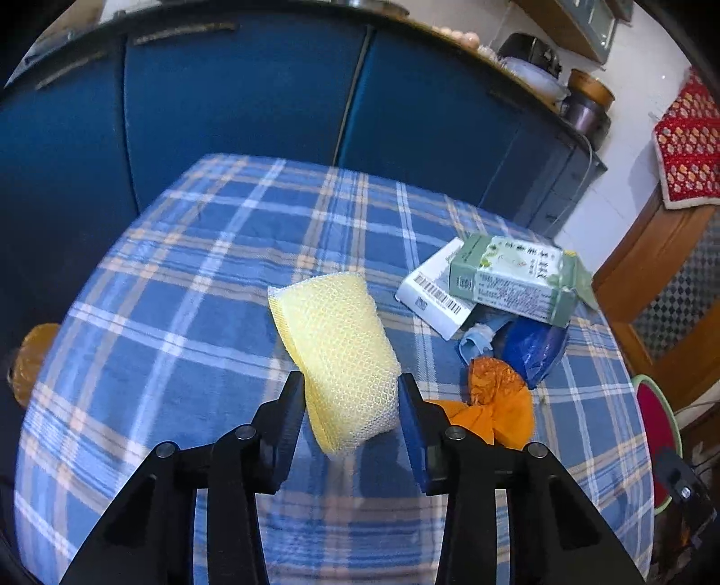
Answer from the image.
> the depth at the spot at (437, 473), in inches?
I'd say 2.6in.
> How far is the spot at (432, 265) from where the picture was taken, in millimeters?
Its depth is about 197mm.
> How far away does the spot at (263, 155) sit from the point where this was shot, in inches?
Its depth is about 16.1in.
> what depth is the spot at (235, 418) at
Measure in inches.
It's about 4.8in away.
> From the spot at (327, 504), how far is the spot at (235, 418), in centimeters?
Somewhere around 6.1cm.
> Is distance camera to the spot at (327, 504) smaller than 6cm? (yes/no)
No.
